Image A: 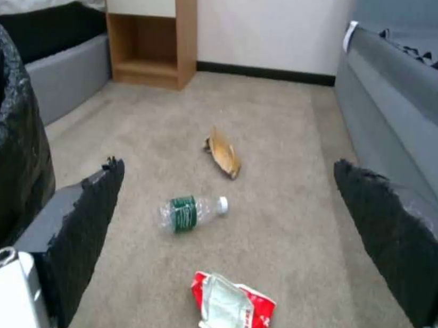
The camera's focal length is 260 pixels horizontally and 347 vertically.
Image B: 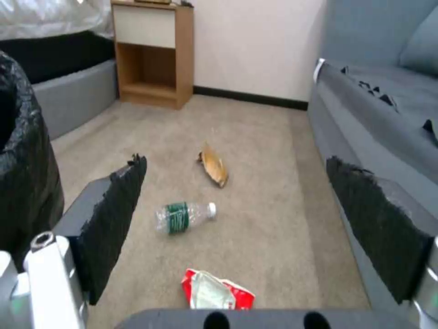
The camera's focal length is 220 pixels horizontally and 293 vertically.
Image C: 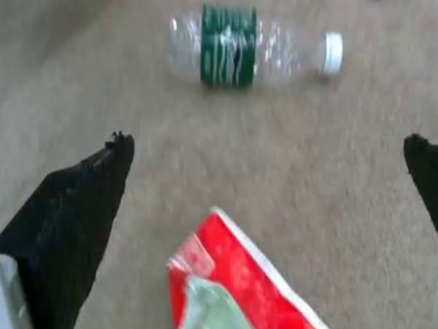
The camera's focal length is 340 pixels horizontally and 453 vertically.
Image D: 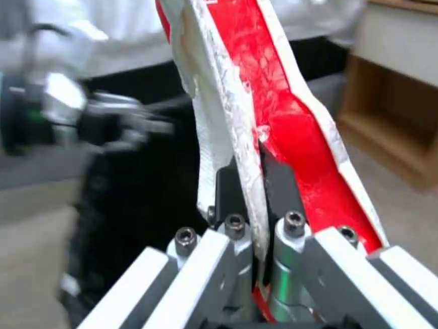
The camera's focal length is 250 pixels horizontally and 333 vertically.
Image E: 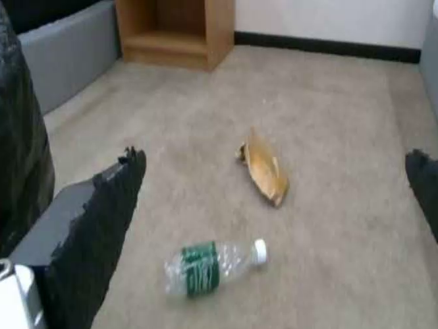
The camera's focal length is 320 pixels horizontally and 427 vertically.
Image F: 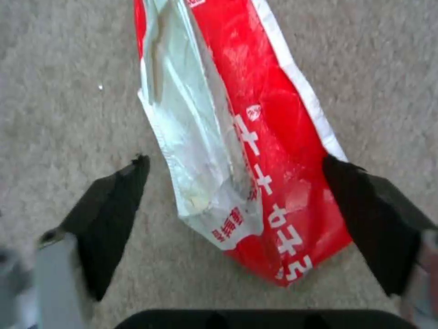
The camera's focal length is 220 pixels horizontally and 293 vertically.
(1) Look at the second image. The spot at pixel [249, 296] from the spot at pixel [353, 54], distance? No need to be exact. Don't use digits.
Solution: four feet
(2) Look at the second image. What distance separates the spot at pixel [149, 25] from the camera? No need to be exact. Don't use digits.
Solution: four feet
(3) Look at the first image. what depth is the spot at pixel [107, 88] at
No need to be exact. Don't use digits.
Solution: four feet
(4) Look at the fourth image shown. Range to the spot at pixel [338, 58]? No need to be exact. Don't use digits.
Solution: four feet
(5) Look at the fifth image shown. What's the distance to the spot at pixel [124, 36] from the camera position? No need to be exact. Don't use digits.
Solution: five feet
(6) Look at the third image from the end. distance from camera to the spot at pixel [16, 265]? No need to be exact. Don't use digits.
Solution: two feet
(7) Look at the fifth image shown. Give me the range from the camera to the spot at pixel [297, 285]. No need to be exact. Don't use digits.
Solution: two feet
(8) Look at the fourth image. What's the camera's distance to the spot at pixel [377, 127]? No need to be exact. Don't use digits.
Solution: three feet
